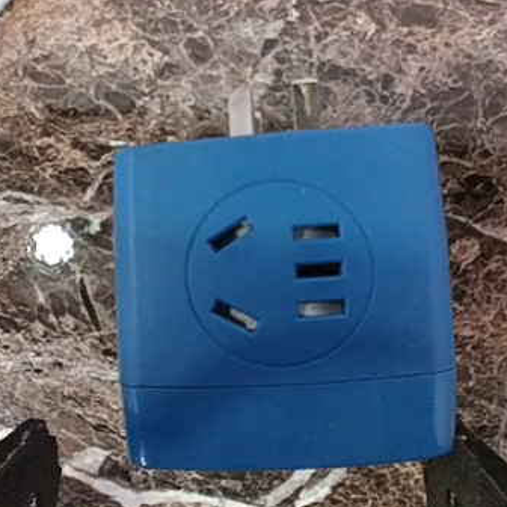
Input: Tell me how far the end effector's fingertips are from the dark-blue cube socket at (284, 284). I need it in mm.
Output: 39
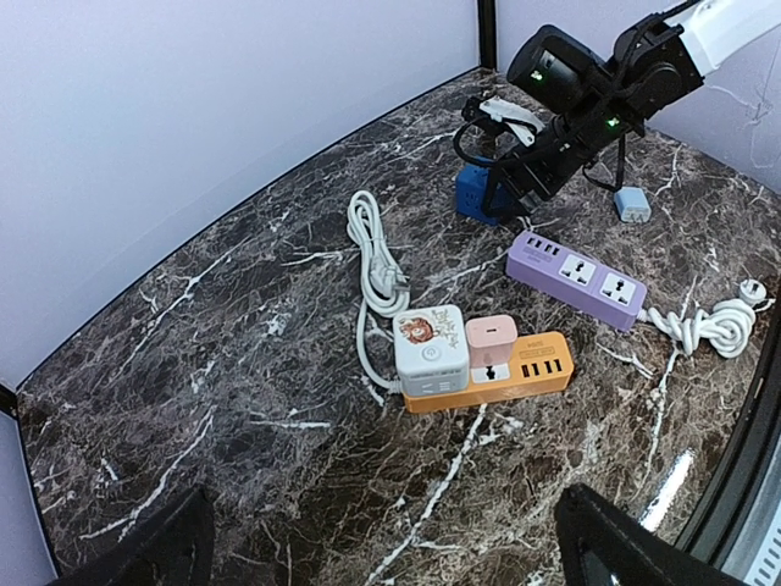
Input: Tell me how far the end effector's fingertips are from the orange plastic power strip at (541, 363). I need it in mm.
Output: 301
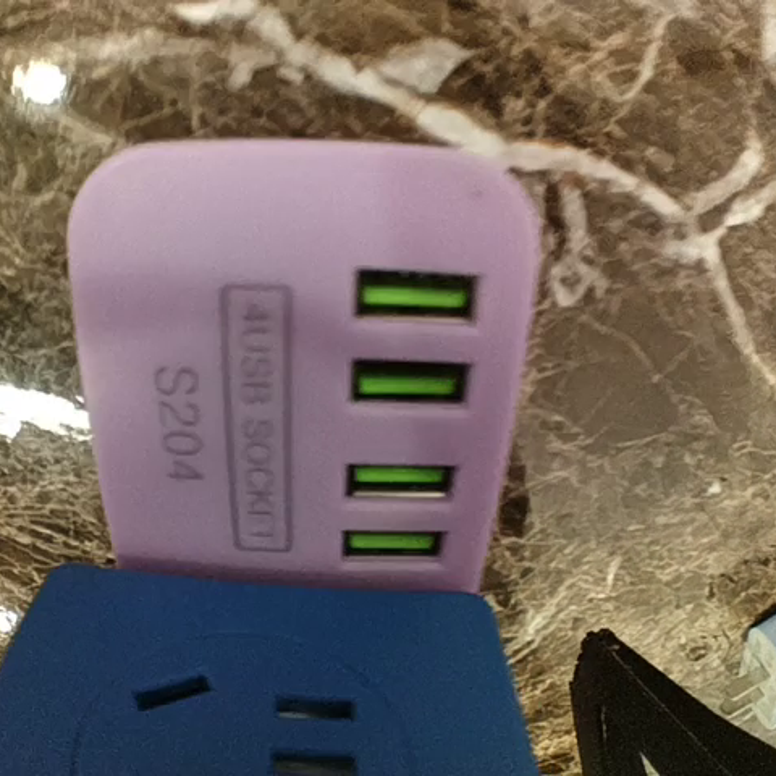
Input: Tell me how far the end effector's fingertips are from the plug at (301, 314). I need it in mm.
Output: 71
